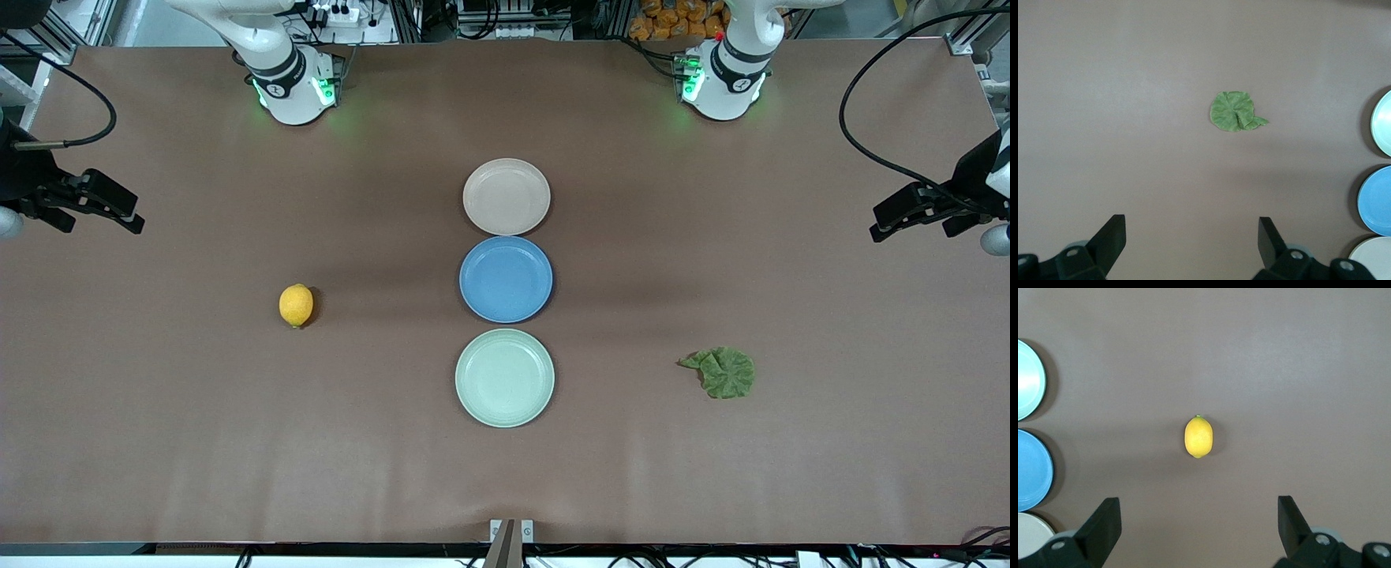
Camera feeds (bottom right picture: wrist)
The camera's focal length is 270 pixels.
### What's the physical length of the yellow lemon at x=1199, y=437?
0.092m

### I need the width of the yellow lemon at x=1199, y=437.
0.062m

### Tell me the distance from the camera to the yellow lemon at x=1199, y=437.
0.555m

